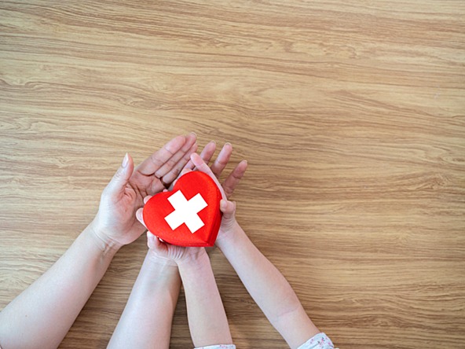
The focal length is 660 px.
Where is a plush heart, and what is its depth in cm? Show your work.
Pixel: (186, 211)
Opposite edges: (151, 231), (220, 192)
Size in pixels = √((220 − 151)² + (231 − 192)²) = 79 px
Physical size ≈ 10.0 cm
Distance from the camera = focal length × physical size / size in pixels = 660 × 10.0 / 79 = 83.5 cm
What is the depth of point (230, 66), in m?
1.013
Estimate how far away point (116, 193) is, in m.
0.869
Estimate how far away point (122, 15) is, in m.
1.014
